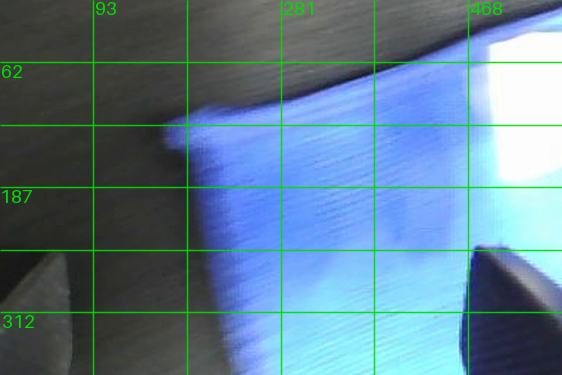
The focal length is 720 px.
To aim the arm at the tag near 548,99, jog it 58 millimetres to the right and 22 millimetres up.
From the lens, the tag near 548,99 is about 148 millimetres away.
